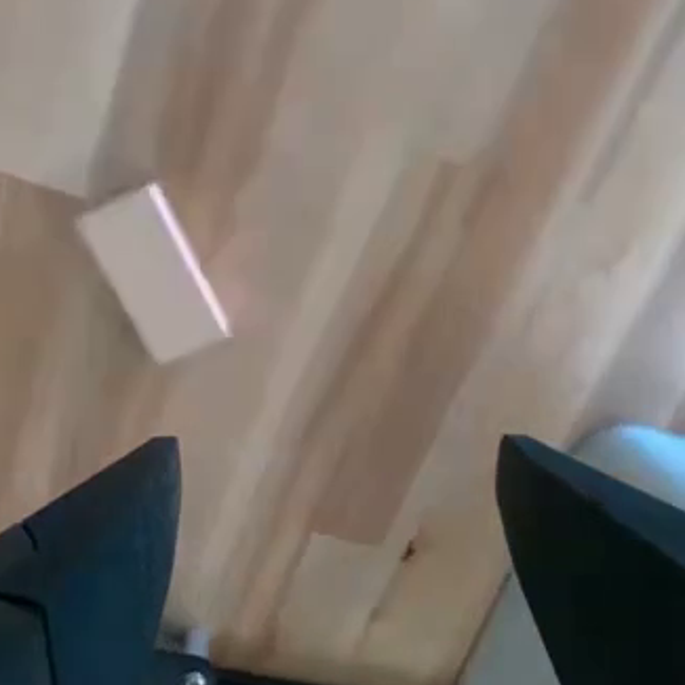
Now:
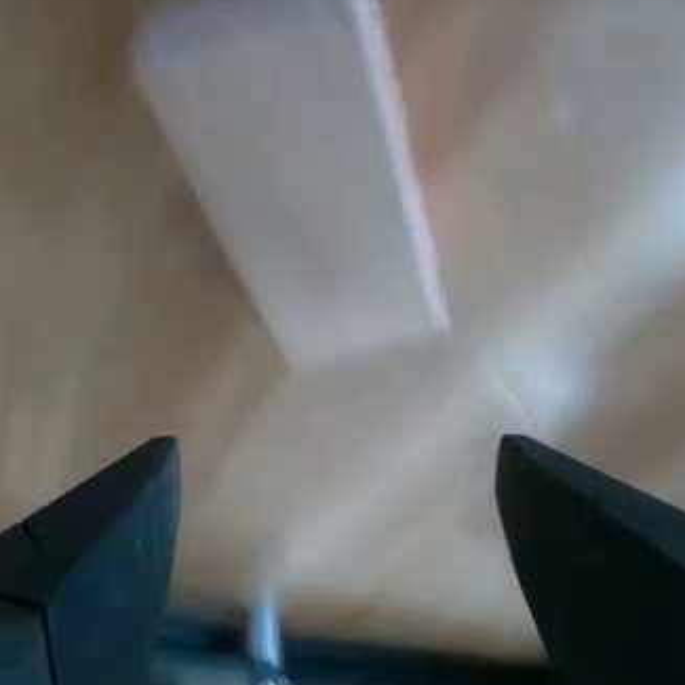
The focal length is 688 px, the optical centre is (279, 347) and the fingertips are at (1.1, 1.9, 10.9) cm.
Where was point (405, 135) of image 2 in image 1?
[189, 248]
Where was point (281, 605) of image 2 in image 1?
[210, 628]
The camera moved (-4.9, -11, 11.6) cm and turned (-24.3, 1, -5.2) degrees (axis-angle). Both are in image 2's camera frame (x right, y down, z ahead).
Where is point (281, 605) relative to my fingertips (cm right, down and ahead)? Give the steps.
In image 1: (210, 628)
Lens distortion: small
With the camera's turn undone = (210, 628) rotated by (24.3, -1, 5.2) degrees = (192, 315)
Parallax in y = 315 - 605 = -290 px
Pixels from centre = 315 - 347 = -32 px
Depth = (focal length * move down - pixels from centre * move ahead) / parallax = (688 * (-11) - (-32) * 11.6) / (-290) = (-7568 - (-371.2)) / (-290) = -7196.8 / (-290) = 24.8 cm
Right of the camera = (x - centre x) * depth / focal length = (281 - 279) * 24.8 / 688 = 0.1 cm
Down from the camera = (y - centre y) * depth / focal length = (605 - 347) * 24.8 / 688 = 9.3 cm
Offset = (right, down, depth) - fingertips = (0.1, 9.3, 24.8) - (1.1, 1.9, 10.9) = (-1.0, 7.4, 13.9) cm
Between the fingers? no
